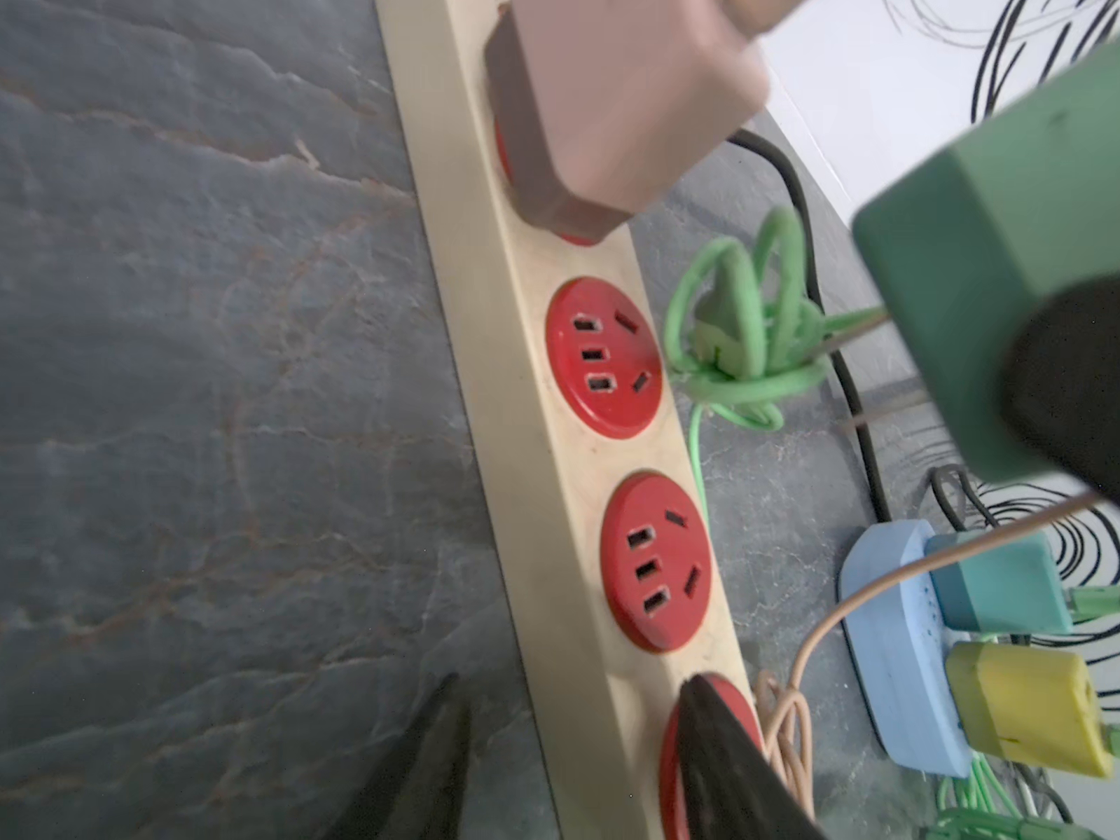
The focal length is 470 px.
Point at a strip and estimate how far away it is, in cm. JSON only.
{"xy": [560, 450], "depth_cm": 9.5}
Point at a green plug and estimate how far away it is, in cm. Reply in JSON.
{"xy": [1041, 216], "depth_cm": 5.3}
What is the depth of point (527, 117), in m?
0.091
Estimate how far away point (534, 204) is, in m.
0.097
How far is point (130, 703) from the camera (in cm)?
6.7
